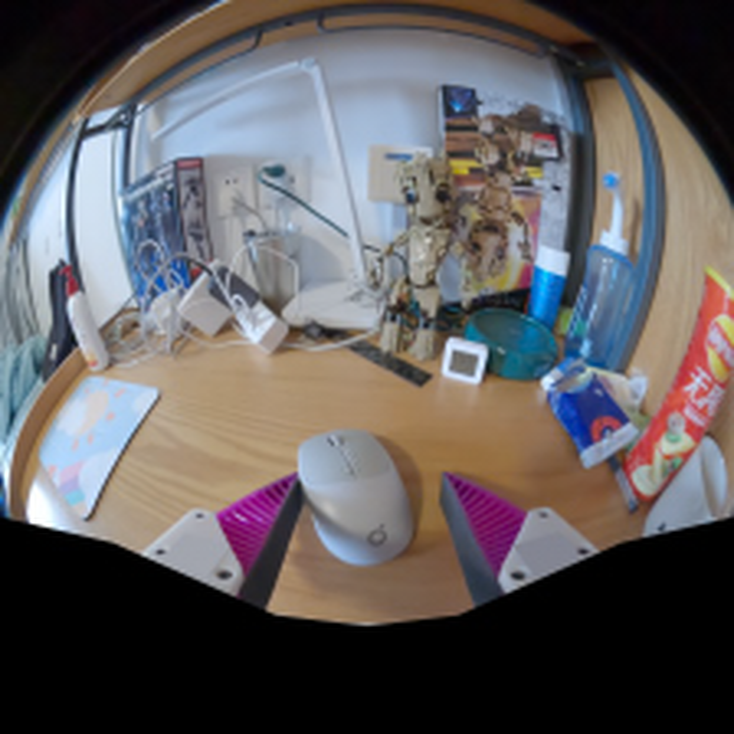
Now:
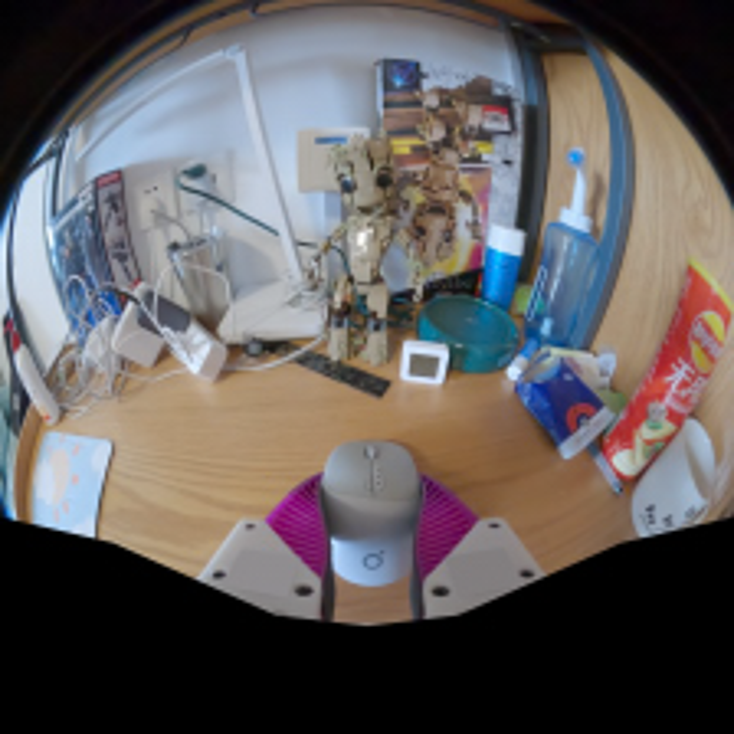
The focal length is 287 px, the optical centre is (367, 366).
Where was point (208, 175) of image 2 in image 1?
[286, 175]
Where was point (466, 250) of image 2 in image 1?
[517, 269]
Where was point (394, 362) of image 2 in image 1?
[439, 358]
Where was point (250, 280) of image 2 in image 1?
[318, 276]
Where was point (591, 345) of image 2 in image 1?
[626, 369]
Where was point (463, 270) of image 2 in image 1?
[513, 288]
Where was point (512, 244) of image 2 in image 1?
[557, 264]
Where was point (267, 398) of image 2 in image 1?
[317, 373]
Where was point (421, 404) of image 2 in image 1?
[456, 398]
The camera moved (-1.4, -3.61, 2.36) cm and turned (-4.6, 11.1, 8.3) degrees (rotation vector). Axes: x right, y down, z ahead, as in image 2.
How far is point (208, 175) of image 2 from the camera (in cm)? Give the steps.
Match in image 1: (286, 175)
Lens distortion: too large to triangulate
Estimated depth ≈ 28.3 cm
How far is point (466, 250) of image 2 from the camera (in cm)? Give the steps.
Match in image 1: (517, 269)
Lens distortion: too large to triangulate
Estimated depth ≈ 34.9 cm
